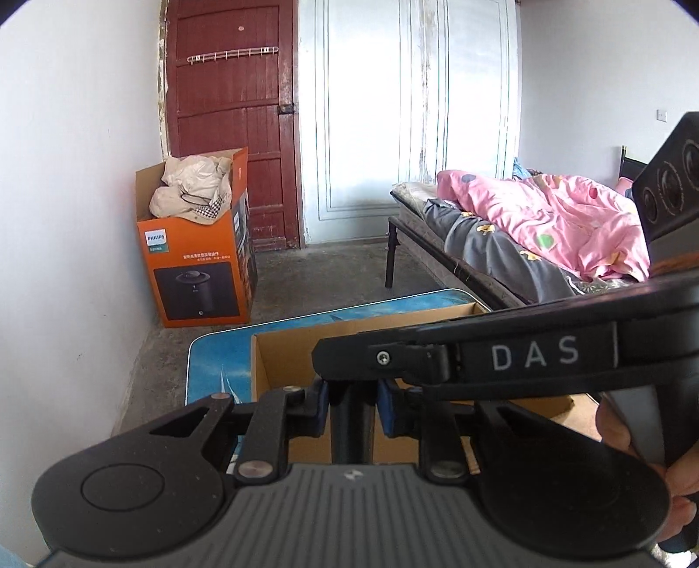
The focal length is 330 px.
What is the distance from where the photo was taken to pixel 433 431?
0.249 ft

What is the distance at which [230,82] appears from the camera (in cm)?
157.2

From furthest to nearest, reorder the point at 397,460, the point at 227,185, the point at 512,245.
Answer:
1. the point at 227,185
2. the point at 512,245
3. the point at 397,460

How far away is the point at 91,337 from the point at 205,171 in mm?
860

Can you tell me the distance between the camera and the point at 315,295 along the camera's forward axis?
5.479 ft

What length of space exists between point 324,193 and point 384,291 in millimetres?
832

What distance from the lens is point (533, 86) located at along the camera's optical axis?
7.245 feet

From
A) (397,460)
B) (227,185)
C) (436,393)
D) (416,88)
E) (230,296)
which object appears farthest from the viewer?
(416,88)

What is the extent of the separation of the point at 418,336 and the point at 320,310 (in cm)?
147.5

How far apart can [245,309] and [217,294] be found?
145mm

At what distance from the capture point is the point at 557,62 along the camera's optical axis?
1.86 meters

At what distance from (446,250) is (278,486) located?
0.95 metres

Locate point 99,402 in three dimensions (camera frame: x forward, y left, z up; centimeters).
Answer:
(79.3, 83.1, -34.1)

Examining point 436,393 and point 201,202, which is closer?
point 436,393

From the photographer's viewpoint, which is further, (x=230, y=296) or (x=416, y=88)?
(x=416, y=88)

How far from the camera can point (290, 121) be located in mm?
1786

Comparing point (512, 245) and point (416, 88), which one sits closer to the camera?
point (512, 245)

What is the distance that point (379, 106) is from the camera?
1868 millimetres

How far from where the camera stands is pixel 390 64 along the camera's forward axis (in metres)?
1.73

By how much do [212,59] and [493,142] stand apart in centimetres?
208.6

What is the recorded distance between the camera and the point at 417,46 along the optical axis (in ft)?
5.54

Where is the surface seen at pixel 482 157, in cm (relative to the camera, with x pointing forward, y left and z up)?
(218.4, -100.1, 107.7)

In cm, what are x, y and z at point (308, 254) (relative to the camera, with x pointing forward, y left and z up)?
(211.6, 28.7, 29.1)
